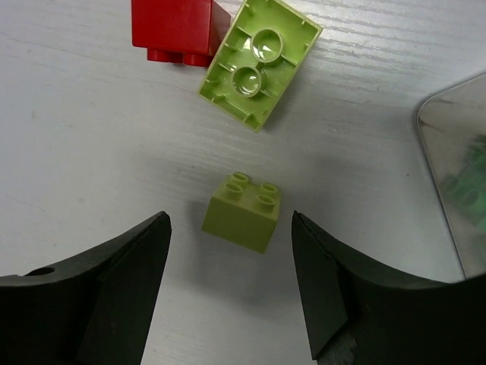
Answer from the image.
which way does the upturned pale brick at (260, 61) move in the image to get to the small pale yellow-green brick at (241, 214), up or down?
Down.
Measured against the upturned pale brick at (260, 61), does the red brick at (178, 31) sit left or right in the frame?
Left.
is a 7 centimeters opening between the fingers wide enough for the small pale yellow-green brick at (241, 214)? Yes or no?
Yes.
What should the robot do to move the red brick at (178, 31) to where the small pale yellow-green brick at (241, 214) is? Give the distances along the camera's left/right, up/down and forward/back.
2.4 centimeters right / 7.0 centimeters down / 2.0 centimeters forward.
